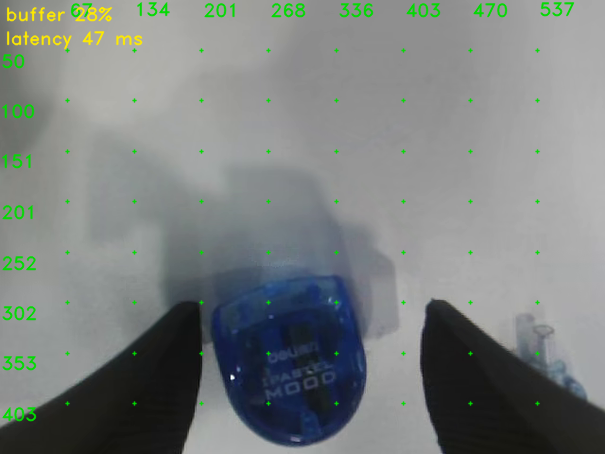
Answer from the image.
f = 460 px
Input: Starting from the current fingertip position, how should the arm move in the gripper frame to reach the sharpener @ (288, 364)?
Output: 1 centimetre left, 0 centimetres down, 1 centimetre back
